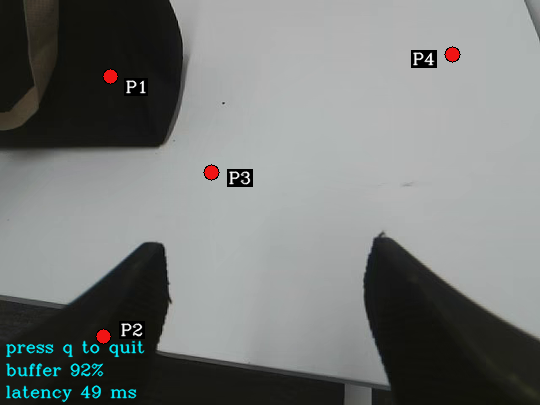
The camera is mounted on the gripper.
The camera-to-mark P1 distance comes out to 36.3 cm.
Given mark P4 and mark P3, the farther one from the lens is mark P4.
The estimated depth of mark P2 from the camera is 7.7 cm.
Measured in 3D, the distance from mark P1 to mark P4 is 37.7 cm.
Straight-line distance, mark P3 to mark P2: 32.7 cm.
